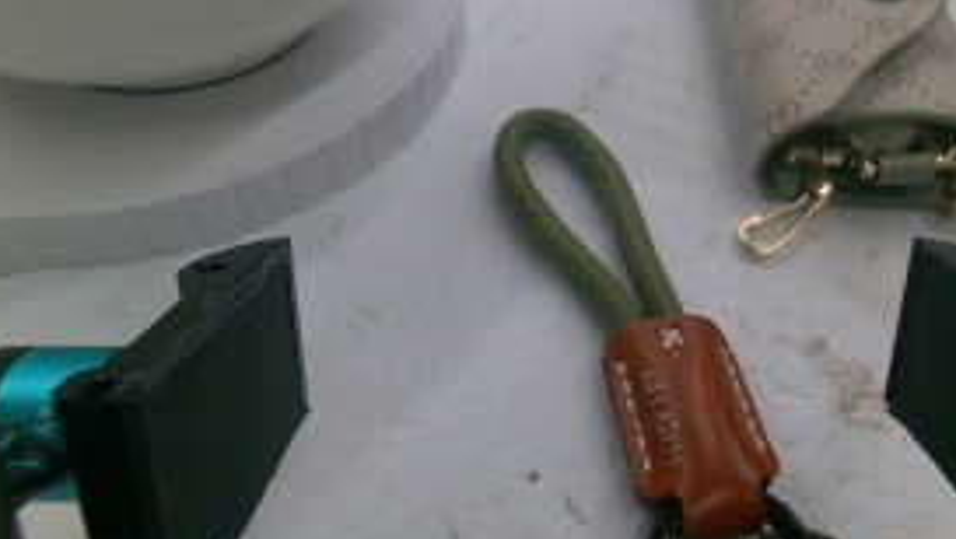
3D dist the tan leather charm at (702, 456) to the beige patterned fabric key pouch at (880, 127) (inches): 3.6
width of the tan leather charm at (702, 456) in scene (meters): 0.023
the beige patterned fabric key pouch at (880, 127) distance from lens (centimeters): 16.9
